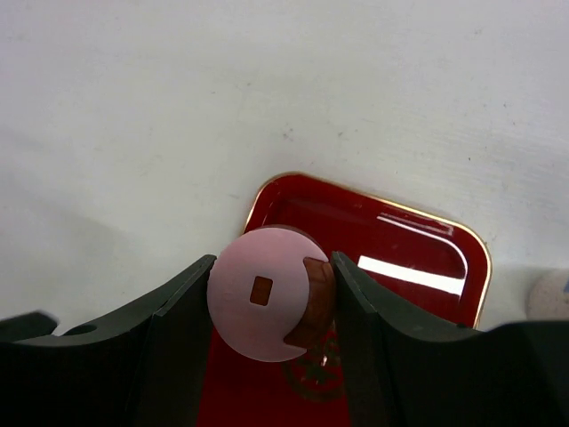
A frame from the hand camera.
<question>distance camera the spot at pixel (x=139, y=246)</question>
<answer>Somewhere near 28 centimeters.</answer>
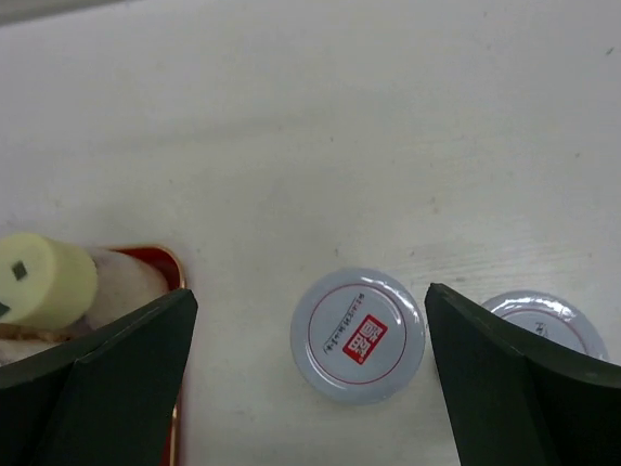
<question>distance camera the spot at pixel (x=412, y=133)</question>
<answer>Somewhere near 32 centimeters.</answer>
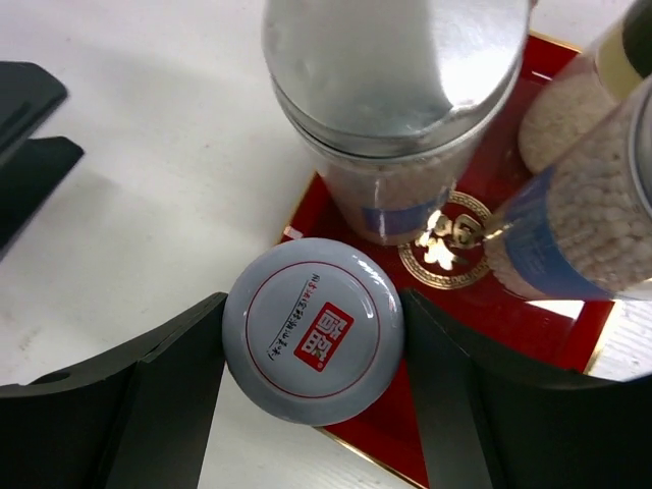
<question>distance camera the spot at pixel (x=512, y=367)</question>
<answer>Somewhere near 8 centimeters.</answer>
